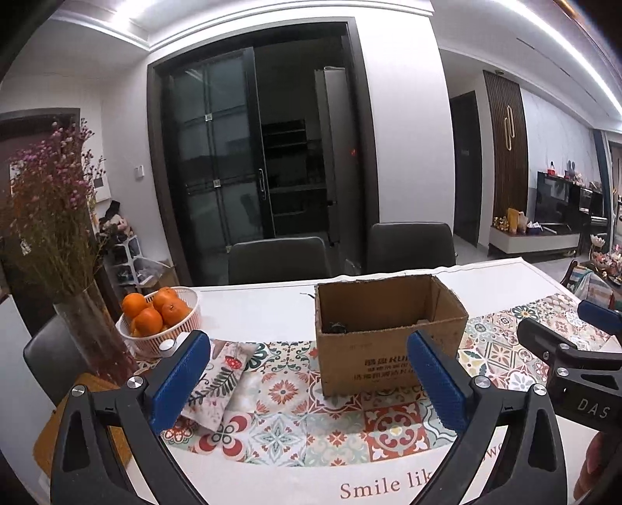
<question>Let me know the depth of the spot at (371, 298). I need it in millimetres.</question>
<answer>roughly 446 mm</answer>
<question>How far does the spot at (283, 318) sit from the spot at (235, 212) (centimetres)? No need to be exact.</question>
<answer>roughly 125 cm</answer>
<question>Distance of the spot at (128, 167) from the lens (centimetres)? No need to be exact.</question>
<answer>roughly 137 cm</answer>
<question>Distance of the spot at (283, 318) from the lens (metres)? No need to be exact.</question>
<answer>roughly 0.61 m</answer>
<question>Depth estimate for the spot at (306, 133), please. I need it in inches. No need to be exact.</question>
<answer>roughly 108 in</answer>
